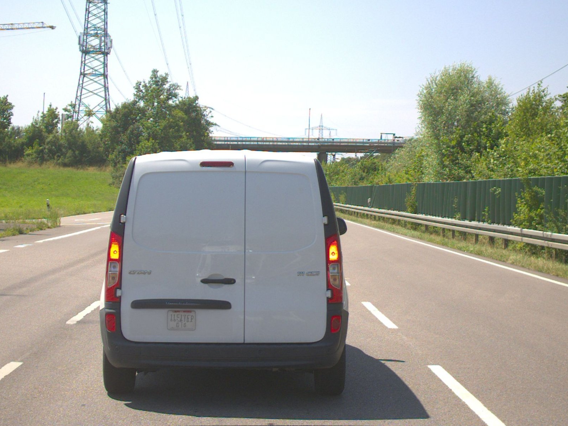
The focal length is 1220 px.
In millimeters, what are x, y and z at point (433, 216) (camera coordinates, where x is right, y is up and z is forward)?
(5377, -125, 43679)

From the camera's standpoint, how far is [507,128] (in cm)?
5304

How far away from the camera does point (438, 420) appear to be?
26.4 ft

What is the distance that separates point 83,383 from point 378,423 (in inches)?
104

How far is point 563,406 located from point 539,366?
2.07m

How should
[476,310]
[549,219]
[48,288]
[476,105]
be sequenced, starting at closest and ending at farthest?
[476,310]
[48,288]
[549,219]
[476,105]

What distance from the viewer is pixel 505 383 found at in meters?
9.66

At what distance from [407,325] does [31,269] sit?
33.2 feet

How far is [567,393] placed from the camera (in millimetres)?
9187

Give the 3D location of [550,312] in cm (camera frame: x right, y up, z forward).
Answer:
(343, -127, 1569)

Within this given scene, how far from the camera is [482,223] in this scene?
34.5 metres

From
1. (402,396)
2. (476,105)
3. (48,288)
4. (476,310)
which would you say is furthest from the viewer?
(476,105)

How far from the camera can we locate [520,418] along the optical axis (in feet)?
26.9

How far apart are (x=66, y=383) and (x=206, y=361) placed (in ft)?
5.68

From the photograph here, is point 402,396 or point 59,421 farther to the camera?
point 402,396

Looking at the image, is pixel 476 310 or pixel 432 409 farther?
pixel 476 310

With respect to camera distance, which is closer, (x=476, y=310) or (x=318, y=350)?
(x=318, y=350)

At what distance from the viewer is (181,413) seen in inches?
326

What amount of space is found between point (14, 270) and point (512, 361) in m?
12.8

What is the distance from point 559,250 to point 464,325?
13.3 m

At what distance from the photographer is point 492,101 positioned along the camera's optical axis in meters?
54.9

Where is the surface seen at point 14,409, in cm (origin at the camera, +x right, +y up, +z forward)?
(-186, -135, 839)

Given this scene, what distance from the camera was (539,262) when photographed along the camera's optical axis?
25.8 meters
